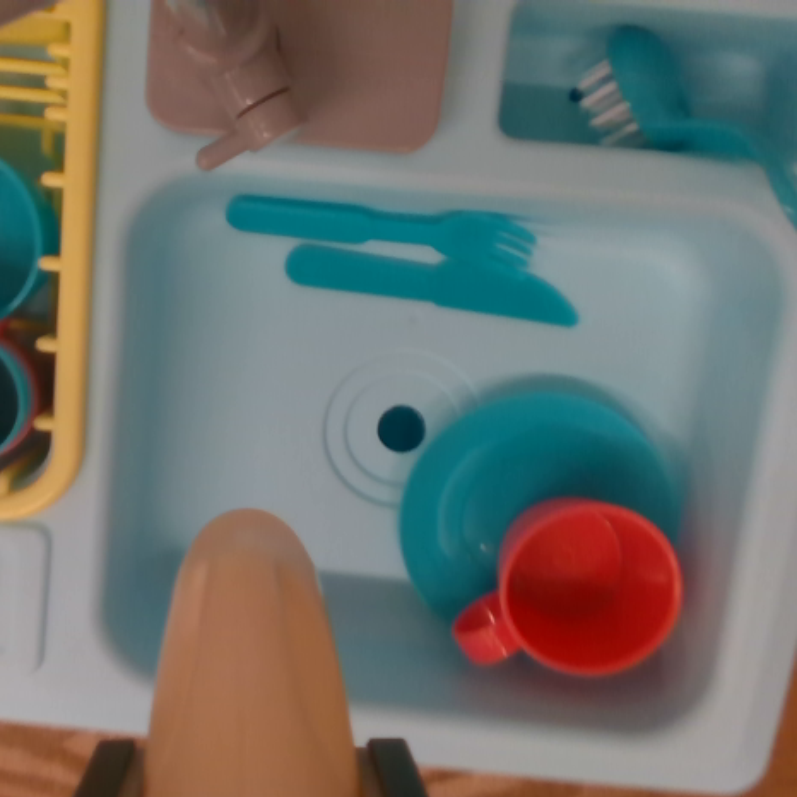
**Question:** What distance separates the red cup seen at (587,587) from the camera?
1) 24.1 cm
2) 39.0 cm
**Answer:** 2

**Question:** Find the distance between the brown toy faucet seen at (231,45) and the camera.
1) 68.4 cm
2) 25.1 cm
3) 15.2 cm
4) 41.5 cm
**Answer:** 2

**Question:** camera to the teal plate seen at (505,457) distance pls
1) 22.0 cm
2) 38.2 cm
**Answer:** 2

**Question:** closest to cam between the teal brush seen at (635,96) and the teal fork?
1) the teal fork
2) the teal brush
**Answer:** 2

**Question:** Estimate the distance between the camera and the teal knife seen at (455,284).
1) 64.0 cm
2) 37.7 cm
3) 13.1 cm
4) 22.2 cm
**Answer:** 2

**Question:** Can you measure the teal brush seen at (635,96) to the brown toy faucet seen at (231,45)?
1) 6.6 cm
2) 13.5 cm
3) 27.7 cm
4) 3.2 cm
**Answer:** 2

